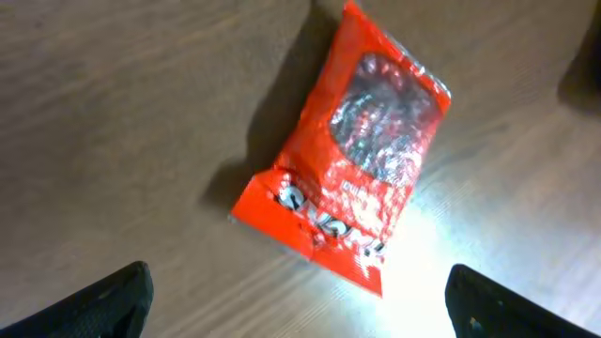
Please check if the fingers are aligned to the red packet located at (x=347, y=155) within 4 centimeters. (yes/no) yes
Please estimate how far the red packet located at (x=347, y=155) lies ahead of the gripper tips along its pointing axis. Roughly 3.9 inches ahead of the tips.
